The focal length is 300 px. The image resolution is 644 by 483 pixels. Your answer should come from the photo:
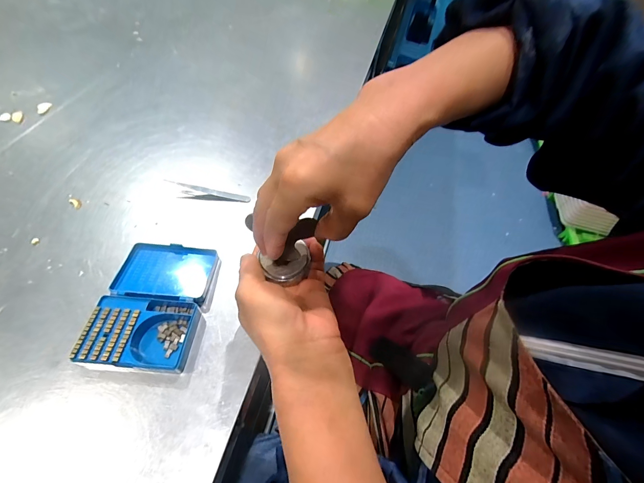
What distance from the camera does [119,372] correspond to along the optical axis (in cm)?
30.0

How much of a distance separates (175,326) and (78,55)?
2.224ft

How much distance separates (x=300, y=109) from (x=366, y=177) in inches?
17.92

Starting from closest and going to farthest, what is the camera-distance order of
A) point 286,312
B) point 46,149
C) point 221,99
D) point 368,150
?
point 368,150 < point 286,312 < point 46,149 < point 221,99

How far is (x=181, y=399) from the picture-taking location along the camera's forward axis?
0.29 metres

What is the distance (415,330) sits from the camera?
413 mm

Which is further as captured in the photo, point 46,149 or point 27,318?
point 46,149

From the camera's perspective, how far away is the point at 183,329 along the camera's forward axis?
0.33 m

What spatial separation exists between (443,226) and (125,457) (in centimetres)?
138.5

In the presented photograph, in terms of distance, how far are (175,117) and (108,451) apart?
511mm

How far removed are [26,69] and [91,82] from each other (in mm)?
145

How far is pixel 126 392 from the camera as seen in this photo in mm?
294

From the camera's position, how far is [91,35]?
694 mm

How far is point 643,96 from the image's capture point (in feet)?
0.64

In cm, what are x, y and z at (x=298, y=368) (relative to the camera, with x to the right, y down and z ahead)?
(-1.5, 8.3, 19.9)

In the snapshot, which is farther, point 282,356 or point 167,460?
point 167,460

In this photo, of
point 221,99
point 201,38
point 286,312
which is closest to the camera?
point 286,312

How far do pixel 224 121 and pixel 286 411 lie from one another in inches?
20.37

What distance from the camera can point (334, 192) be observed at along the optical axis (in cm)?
19.5

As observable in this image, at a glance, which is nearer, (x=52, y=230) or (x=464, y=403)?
(x=464, y=403)

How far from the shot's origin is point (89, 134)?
51.4 centimetres

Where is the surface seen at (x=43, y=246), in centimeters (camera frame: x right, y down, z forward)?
(-35.0, 0.6, 38.2)

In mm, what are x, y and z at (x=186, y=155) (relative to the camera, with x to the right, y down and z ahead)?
(-221, -141, 497)
